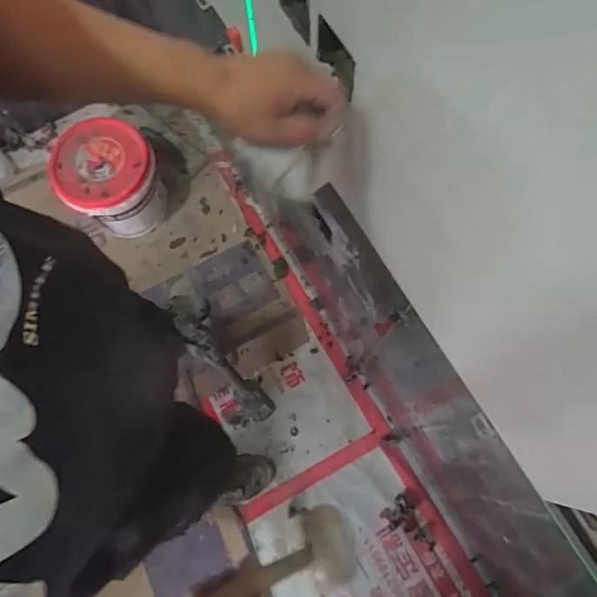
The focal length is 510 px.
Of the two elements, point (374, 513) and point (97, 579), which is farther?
point (374, 513)

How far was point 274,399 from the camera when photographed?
1.392m

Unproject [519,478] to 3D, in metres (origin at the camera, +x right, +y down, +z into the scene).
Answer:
(0.301, 0.244, 0.688)

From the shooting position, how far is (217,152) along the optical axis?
1642 mm

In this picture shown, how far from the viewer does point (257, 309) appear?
4.786 ft

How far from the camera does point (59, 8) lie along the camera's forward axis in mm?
396

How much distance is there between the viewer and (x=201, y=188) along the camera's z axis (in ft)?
5.082

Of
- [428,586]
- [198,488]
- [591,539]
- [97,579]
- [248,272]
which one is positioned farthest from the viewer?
[248,272]

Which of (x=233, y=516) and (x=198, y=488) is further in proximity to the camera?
(x=233, y=516)

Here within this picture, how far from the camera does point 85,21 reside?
0.402m

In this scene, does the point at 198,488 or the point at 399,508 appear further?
the point at 399,508

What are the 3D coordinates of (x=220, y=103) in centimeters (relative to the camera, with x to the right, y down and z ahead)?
(-6.9, -17.3, 44.9)

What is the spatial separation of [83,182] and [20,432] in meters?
1.167

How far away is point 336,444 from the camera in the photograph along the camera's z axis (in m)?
1.357

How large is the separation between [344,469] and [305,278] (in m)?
0.538

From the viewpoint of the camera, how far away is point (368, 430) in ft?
4.459

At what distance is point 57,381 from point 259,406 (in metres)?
0.894

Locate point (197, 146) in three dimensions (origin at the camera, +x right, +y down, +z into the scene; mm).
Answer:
(-327, -494, 1648)

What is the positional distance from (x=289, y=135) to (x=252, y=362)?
0.999 m

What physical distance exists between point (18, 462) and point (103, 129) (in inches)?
49.08

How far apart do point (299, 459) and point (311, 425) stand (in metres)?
0.095

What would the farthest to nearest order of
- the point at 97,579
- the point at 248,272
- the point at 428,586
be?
the point at 248,272 > the point at 428,586 > the point at 97,579

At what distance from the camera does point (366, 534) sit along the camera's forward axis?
1.302 meters
